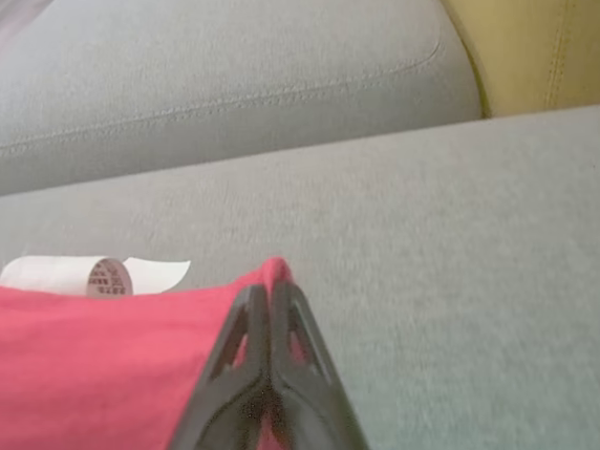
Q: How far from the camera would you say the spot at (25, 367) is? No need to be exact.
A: about 16 cm
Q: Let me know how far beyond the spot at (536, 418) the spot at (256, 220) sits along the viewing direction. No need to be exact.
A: about 10 cm
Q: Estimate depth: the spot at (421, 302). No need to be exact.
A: about 20 cm
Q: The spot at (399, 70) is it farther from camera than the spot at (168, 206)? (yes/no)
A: yes
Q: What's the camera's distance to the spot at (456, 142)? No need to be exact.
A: about 30 cm
